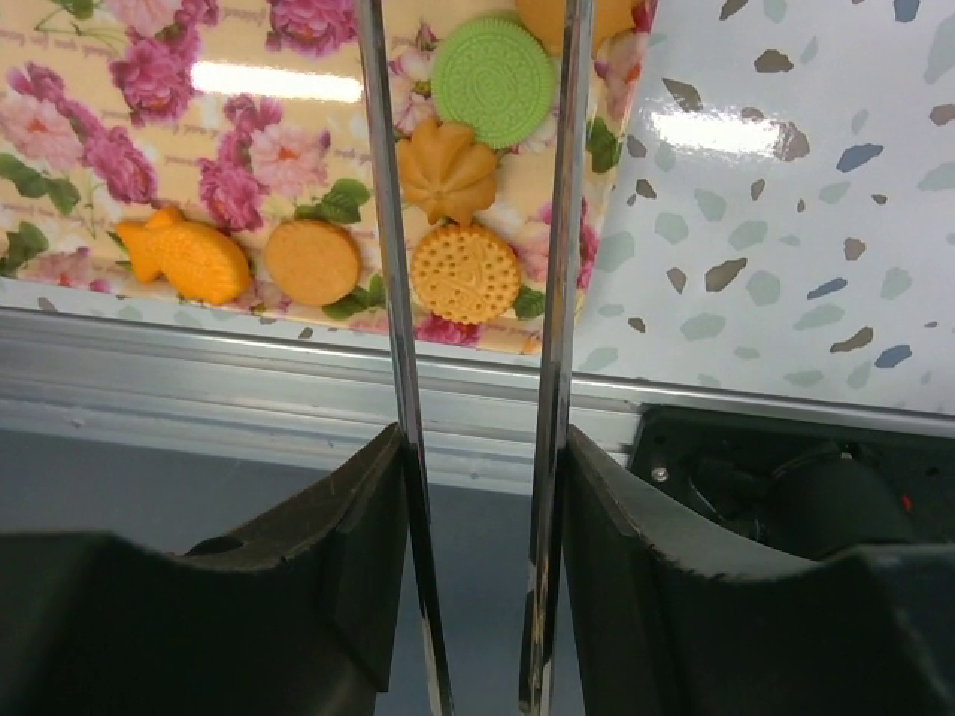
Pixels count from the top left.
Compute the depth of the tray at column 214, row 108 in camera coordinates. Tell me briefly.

9.1 inches.

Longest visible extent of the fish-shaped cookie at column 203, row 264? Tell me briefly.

Looks like 2.6 inches.

